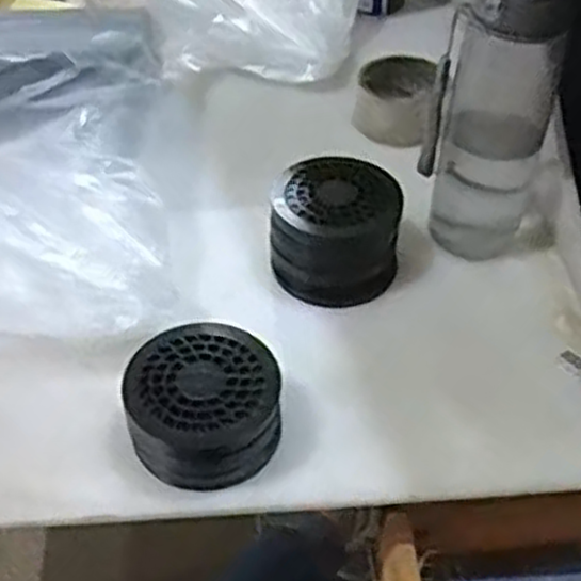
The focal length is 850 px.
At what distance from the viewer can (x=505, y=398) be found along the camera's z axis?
599mm

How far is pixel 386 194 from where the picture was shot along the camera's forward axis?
25.17 inches

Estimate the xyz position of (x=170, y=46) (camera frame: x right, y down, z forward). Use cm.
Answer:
(-11.3, -22.8, 79.7)

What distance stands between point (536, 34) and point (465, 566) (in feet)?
1.268

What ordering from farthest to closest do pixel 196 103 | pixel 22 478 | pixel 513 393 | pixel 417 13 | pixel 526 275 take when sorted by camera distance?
pixel 417 13 > pixel 196 103 > pixel 526 275 > pixel 513 393 > pixel 22 478

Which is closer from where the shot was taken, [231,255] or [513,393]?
[513,393]

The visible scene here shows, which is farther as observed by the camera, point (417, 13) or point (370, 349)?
point (417, 13)

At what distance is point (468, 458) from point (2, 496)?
11.83 inches

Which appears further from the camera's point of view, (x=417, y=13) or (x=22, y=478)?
(x=417, y=13)

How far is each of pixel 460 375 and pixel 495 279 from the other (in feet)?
0.327

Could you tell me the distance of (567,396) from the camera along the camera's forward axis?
1.955 ft

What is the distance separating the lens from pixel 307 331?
2.089 feet

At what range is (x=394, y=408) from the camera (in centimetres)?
59.4

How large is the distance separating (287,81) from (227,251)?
0.765 feet

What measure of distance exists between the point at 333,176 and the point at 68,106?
0.225 meters

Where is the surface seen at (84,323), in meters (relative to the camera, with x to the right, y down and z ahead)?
(-0.140, 0.022, 0.573)

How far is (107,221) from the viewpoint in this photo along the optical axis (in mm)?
618

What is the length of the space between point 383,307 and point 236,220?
0.470 ft

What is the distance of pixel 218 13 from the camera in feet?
2.787

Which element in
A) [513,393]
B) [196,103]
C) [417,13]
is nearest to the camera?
[513,393]

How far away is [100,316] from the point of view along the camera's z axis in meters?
0.568

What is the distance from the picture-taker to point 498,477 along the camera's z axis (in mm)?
552

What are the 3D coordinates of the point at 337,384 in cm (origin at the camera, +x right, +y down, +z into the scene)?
(3.3, 6.7, 60.6)
